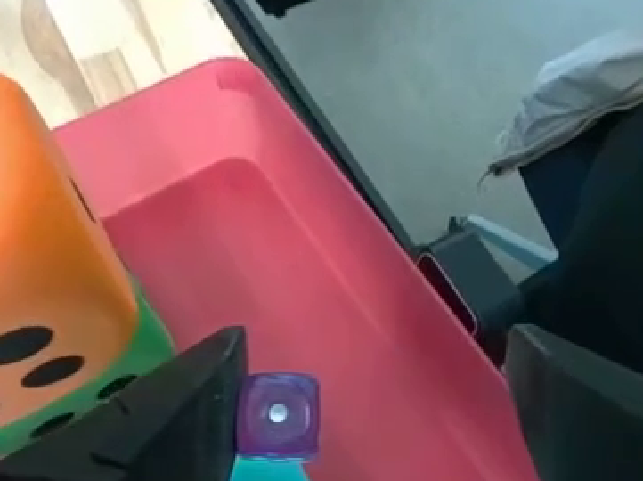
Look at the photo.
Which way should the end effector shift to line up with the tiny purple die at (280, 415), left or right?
left
